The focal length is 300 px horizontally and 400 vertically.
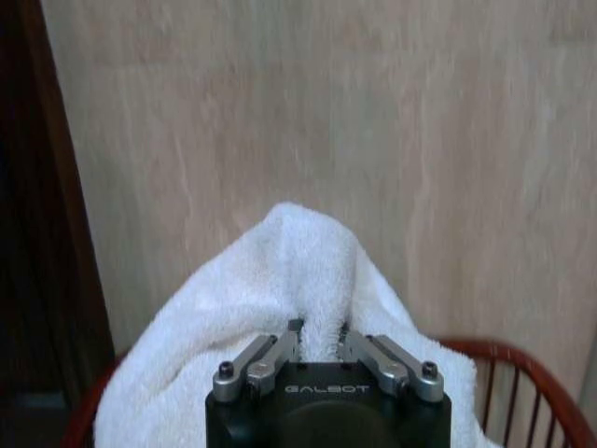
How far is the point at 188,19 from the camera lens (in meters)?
0.246

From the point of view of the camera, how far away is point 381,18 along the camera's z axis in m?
0.241

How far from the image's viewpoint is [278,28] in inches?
9.67

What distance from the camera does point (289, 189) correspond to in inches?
10.98

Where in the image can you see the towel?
[280,270]
